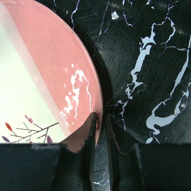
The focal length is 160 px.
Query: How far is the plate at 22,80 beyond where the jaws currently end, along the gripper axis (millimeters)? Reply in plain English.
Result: Something like 41 millimeters.
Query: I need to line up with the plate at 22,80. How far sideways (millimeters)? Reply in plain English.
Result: 86 millimeters left or so.
